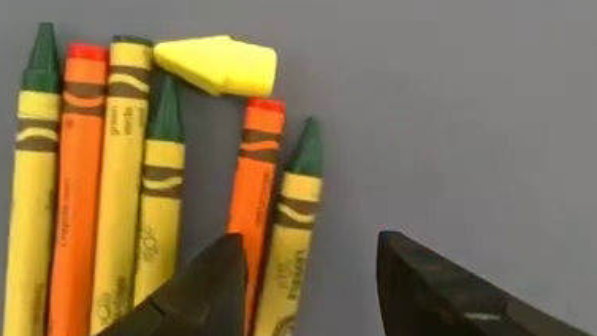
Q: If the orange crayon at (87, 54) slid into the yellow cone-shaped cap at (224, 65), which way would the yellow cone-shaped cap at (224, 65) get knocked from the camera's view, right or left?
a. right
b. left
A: a. right
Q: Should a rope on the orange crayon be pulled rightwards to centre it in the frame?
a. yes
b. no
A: a. yes
